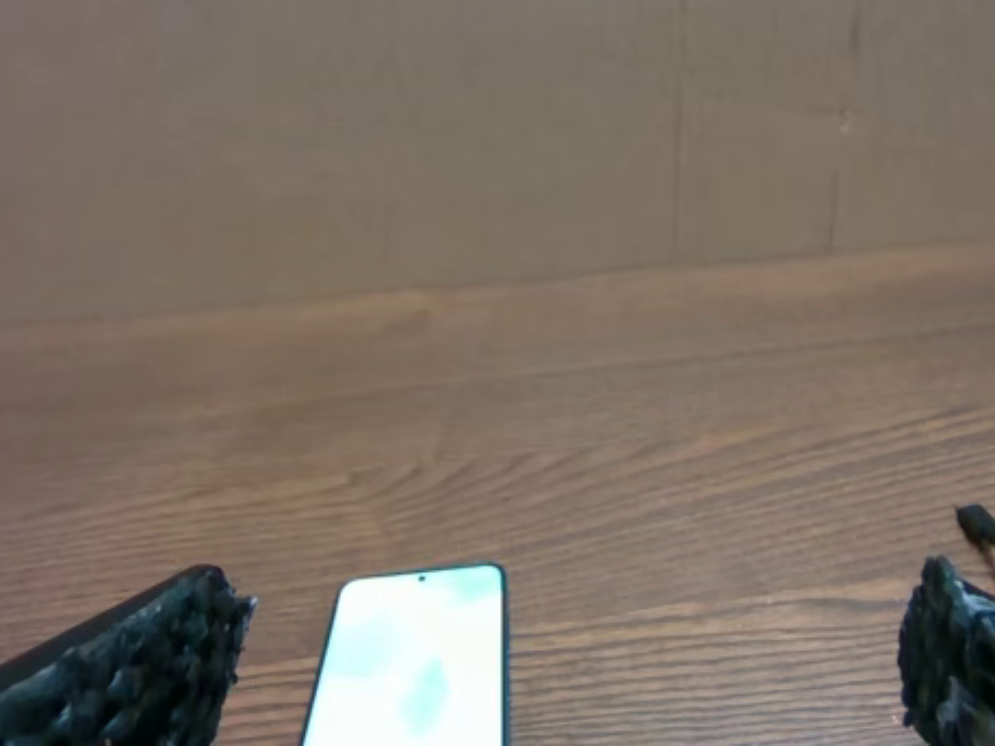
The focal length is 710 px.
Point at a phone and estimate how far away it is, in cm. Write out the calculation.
Pixel: (412, 666)
Edge pixels: (324, 654), (506, 654)
Span in pixels = 506 − 324 = 182 px
True span ≈ 7.6 cm
Distance = focal length × true span / span in pixels = 710 × 7.6 / 182 = 29.6 cm
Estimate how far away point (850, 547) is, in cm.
33.1
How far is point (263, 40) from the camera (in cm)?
51.8
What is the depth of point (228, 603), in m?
0.095
